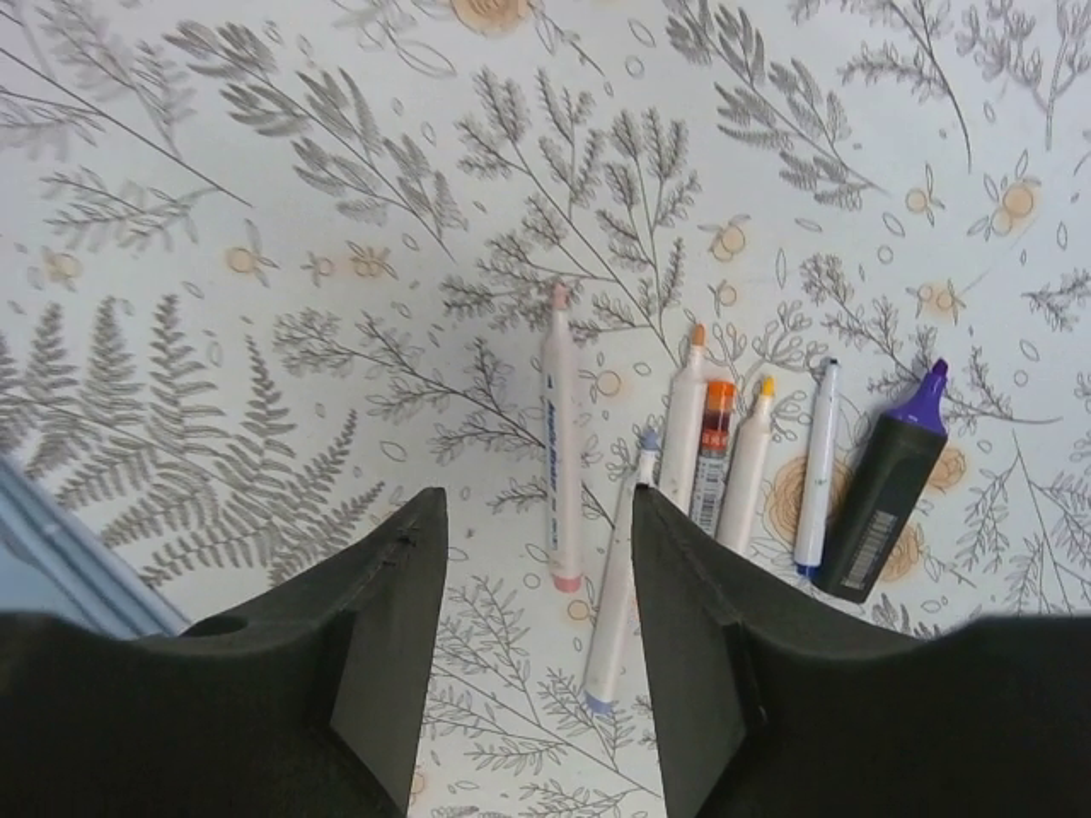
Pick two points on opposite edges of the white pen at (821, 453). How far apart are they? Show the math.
Actual span ≈ 8.5 cm
Opposite edges: (805, 574), (834, 358)
Apparent span = √((834 - 805)² + (574 - 358)²) = 218 px
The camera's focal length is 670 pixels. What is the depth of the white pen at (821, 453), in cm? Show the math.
Distance from the camera = focal length × actual span / apparent span = 670 × 8.5 / 218 = 26.1 cm
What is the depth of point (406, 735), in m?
0.10
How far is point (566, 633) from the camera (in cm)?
26.3
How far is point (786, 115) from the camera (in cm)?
23.9
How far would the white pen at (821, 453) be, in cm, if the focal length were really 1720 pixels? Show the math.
Distance from the camera = focal length × actual span / apparent span = 1720 × 8.5 / 218 = 67.1 cm
